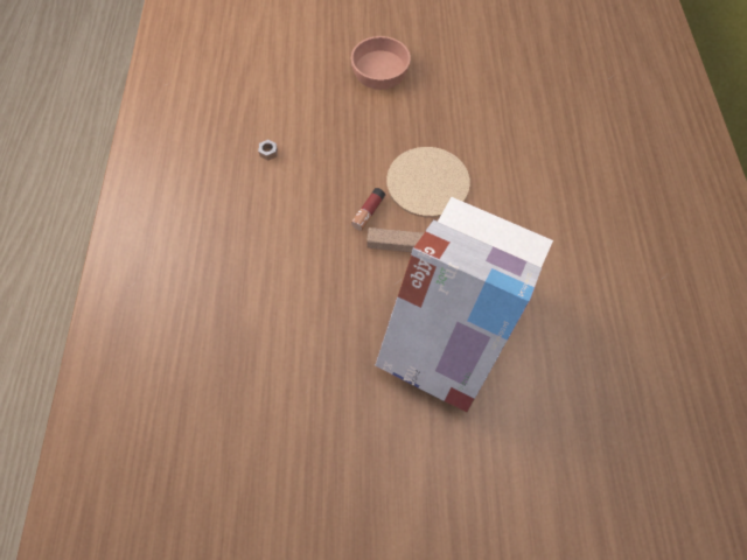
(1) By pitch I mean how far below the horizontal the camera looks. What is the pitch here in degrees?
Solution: about 65°
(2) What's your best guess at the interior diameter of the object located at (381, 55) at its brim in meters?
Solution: about 0.067 meters
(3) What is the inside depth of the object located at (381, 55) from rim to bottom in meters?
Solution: about 0.018 meters
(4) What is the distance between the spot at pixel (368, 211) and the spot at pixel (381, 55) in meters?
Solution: about 0.238 meters
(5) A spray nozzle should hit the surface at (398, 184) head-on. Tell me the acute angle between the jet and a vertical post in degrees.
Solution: about 0°
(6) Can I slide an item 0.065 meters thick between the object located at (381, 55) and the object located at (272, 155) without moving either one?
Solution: yep
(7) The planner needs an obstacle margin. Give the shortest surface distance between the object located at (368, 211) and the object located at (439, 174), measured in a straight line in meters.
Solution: about 0.007 meters
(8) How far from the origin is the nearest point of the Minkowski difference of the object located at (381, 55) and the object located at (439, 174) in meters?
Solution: about 0.095 meters
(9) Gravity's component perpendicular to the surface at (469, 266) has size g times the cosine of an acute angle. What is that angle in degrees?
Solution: about 24°
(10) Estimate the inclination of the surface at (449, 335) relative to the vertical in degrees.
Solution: about 25°
